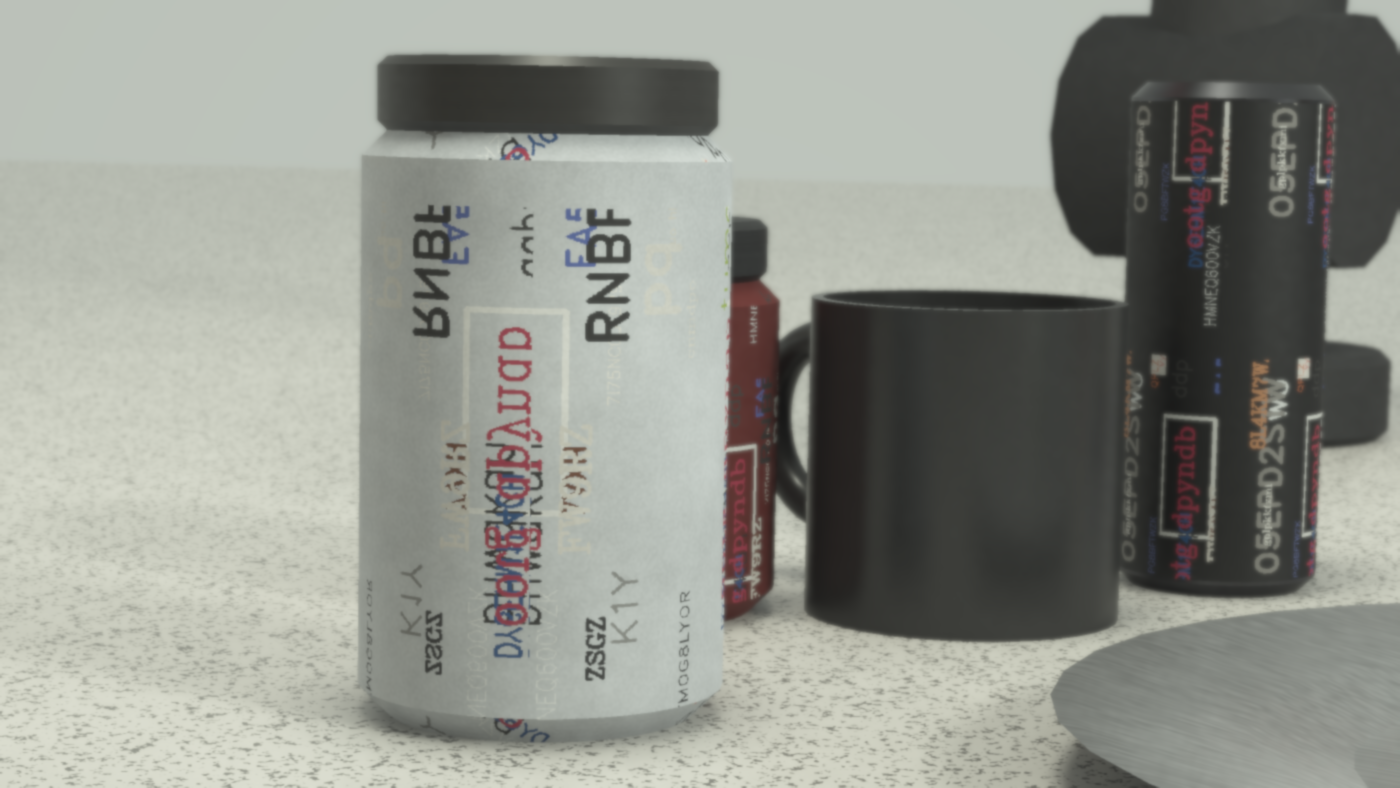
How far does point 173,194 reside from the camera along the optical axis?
150.55 inches

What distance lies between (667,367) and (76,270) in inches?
61.78

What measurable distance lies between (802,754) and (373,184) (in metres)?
0.140

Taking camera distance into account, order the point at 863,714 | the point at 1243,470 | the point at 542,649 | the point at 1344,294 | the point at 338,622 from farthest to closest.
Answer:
the point at 1344,294, the point at 1243,470, the point at 338,622, the point at 863,714, the point at 542,649

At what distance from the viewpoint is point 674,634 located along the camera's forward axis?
539mm

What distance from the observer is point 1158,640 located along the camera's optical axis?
574 millimetres

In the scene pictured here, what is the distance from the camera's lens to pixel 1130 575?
0.726 meters

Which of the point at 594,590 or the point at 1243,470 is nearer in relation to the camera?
the point at 594,590

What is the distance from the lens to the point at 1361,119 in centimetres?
106.0

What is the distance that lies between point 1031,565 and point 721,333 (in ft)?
0.443

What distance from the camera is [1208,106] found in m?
0.699

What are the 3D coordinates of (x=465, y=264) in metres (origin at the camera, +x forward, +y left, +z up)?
(0.522, 0.045, 0.025)

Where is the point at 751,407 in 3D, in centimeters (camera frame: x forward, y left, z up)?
(65.9, -1.2, -0.3)

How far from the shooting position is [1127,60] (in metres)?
1.075

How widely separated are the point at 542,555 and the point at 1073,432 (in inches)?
6.82

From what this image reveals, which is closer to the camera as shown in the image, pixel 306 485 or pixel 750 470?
pixel 750 470

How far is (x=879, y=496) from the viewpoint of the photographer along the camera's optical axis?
65.1 cm
